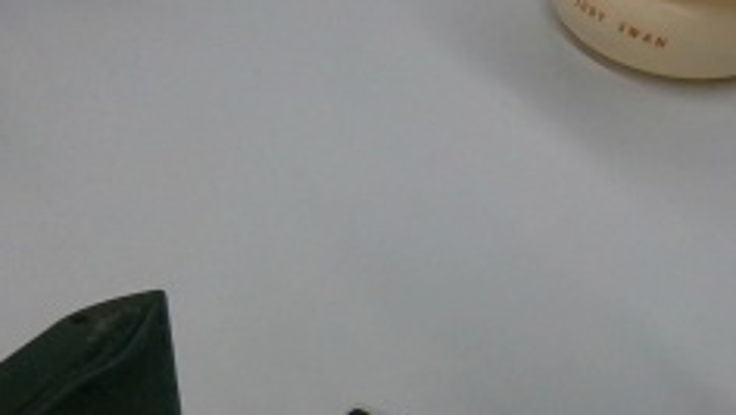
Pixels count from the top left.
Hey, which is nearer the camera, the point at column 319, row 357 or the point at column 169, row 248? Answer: The point at column 319, row 357
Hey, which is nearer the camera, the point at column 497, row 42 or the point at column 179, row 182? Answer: The point at column 179, row 182
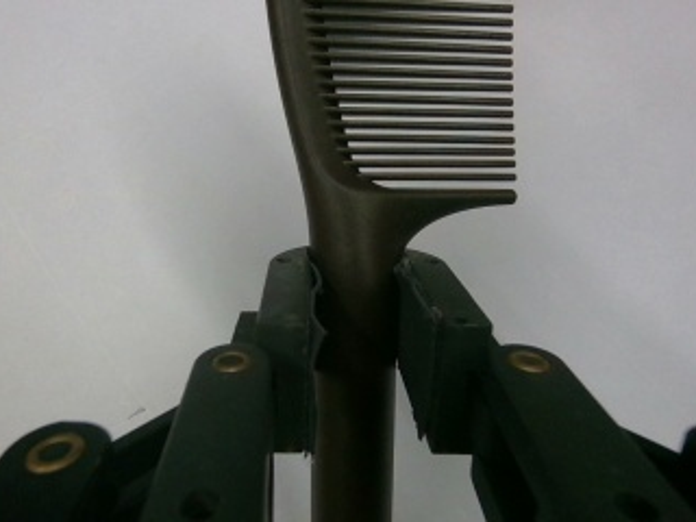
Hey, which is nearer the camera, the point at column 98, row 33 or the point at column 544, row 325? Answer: The point at column 544, row 325
